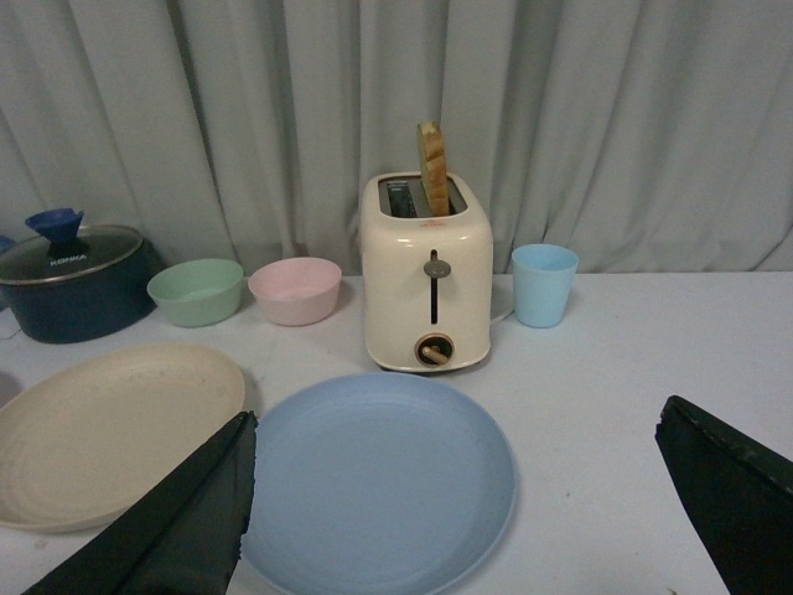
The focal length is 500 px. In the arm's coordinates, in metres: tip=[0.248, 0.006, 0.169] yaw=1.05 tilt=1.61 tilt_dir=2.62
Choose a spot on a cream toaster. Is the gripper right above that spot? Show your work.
Cream toaster: pixel (428, 263)
Where the gripper would land: below the image
Error right in the image ≈ 0.015 m
Error up in the image ≈ 0.332 m
Image right, in the arm's axes = (cos(yaw), sin(yaw)) = (cos(1.05), sin(1.05)) = (0.498, 0.867)
Image up, in the arm's axes = (-sin(yaw), cos(yaw)) = (-0.867, 0.498)
Move = error right × image right + error up × image up = 0.015 × (0.498, 0.867) + 0.332 × (-0.867, 0.498) = (-0.280, 0.178) m
New position = tip + move = (0.248, 0.006) + (-0.280, 0.178) = (-0.032, 0.184) m
Distance to move = √((-0.280)² + 0.178²) = 0.332 m
Lined up (within 0.02 m)? 0.332 ≥ 0.02, so no
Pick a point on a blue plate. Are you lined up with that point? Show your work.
Blue plate: pixel (387, 490)
Where the gripper would land: below the image
Error right in the image ≈ -0.024 m
Error up in the image ≈ 0.199 m
Image right, in the arm's axes = (cos(yaw), sin(yaw)) = (cos(1.05), sin(1.05)) = (0.498, 0.867)
Image up, in the arm's axes = (-sin(yaw), cos(yaw)) = (-0.867, 0.498)
Move = error right × image right + error up × image up = -0.024 × (0.498, 0.867) + 0.199 × (-0.867, 0.498) = (-0.184, 0.078) m
New position = tip + move = (0.248, 0.006) + (-0.184, 0.078) = (0.064, 0.084) m
Distance to move = √((-0.184)² + 0.078²) = 0.200 m
Lined up (within 0.02 m)? 0.200 ≥ 0.02, so no
